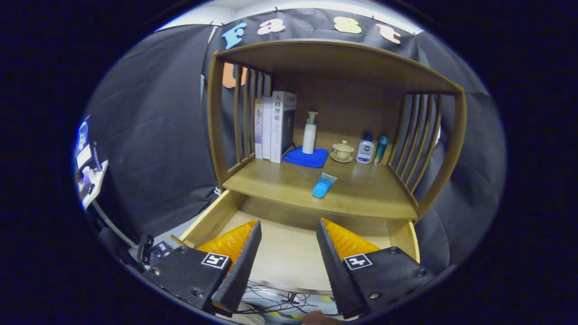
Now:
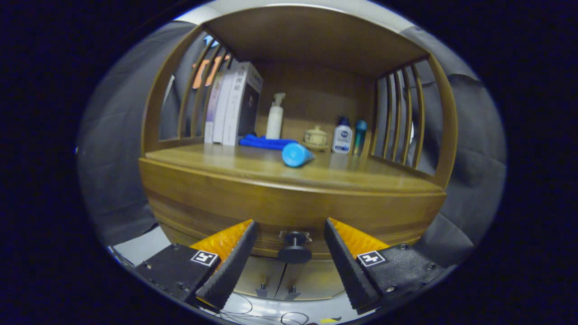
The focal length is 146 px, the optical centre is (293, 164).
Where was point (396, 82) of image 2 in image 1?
[420, 107]
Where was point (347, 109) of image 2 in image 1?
[373, 121]
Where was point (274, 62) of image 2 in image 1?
[304, 75]
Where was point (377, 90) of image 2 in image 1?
[403, 105]
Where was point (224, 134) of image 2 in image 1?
[271, 154]
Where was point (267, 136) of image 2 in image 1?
[303, 150]
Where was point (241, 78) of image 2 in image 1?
[279, 109]
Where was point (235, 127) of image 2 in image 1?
[279, 149]
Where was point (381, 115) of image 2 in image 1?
[402, 131]
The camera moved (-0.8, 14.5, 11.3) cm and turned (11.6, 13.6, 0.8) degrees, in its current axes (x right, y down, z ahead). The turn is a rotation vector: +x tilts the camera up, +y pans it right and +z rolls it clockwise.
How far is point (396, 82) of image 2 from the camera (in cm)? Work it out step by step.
In image 1: (420, 107)
Lens distortion: too large to triangulate
Depth ≈ 27.1 cm
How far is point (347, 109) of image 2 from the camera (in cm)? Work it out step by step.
In image 1: (373, 121)
Lens distortion: too large to triangulate
Depth ≈ 44.9 cm
